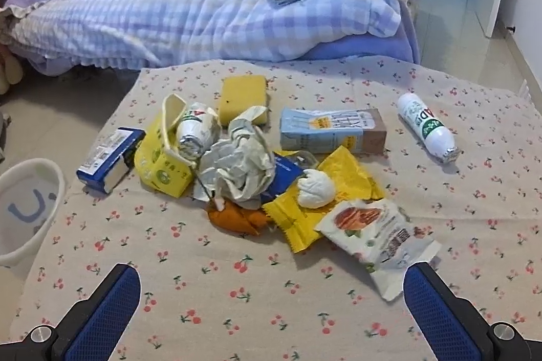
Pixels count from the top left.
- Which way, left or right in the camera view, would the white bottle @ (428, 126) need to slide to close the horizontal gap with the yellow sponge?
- Left
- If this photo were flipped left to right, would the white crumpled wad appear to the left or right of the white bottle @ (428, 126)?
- Right
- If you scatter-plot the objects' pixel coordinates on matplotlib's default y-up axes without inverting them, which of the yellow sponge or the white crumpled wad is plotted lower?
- The yellow sponge
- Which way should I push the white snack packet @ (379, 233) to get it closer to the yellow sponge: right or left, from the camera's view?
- Left
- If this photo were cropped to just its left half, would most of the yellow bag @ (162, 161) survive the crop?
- Yes
